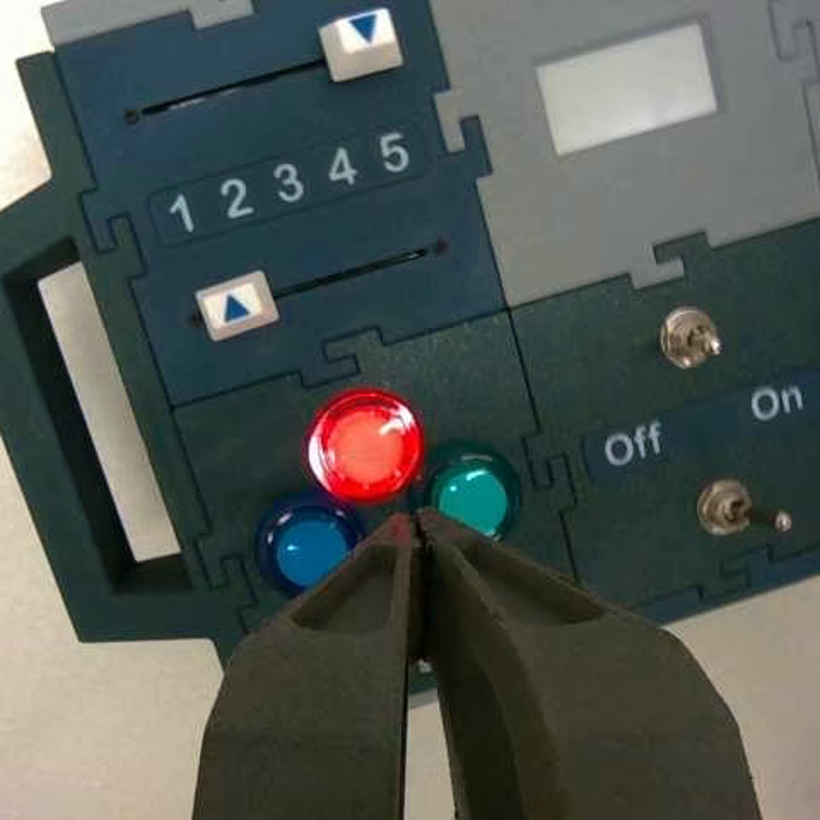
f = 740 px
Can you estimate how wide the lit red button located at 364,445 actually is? 3.4 centimetres.
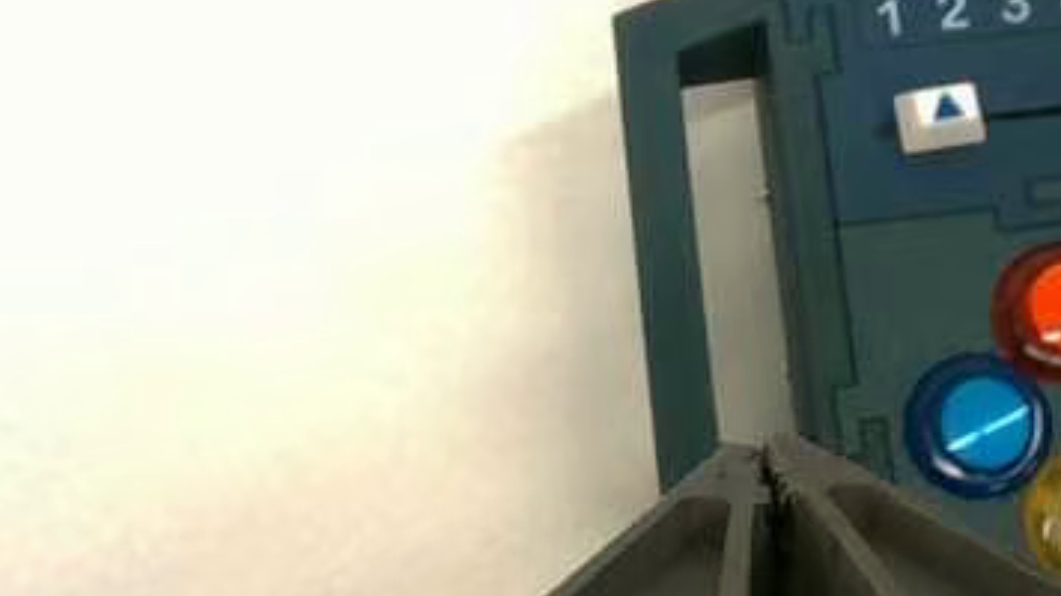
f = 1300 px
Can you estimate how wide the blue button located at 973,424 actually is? 3.1 centimetres.
